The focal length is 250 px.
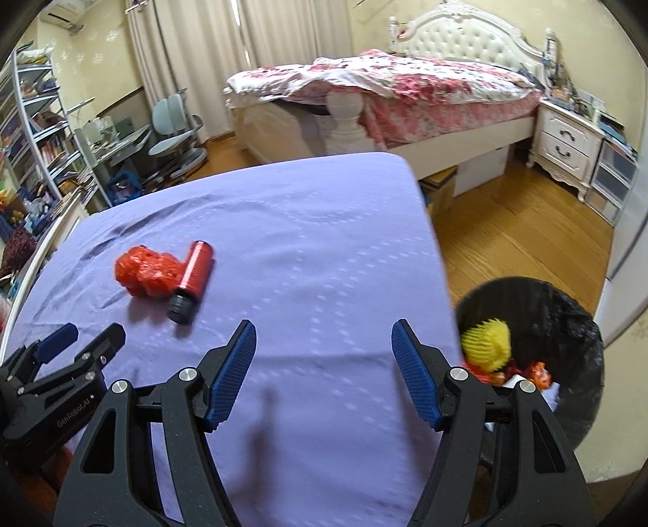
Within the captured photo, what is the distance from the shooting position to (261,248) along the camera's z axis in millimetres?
206

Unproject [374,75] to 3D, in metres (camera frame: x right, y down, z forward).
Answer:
(0.146, -0.546, 0.573)

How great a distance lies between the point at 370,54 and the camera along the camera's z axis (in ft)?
5.647

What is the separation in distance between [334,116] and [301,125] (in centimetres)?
25.5

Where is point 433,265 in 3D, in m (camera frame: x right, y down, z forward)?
(0.075, 0.002, 0.162)

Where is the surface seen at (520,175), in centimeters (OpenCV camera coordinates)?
(131.0, -58.4, 122.4)

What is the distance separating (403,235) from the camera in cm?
18.6

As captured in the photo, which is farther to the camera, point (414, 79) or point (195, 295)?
point (414, 79)

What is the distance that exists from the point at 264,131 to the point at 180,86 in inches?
64.30

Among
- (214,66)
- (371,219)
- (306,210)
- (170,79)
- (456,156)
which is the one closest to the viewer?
(371,219)

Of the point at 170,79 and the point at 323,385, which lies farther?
the point at 170,79

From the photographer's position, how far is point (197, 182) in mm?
334

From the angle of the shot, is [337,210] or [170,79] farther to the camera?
[170,79]

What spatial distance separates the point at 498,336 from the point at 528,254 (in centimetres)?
89.6

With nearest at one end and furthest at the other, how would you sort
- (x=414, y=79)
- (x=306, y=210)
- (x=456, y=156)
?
(x=306, y=210)
(x=414, y=79)
(x=456, y=156)

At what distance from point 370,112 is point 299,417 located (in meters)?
0.652

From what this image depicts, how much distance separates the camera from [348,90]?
0.477 metres

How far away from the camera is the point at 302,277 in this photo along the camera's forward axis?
177mm

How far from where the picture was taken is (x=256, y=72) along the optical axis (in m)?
1.421

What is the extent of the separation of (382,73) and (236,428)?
2.925 feet

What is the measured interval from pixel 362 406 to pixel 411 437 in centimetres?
3.0

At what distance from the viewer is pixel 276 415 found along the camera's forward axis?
0.376 ft

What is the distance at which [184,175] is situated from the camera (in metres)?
1.880
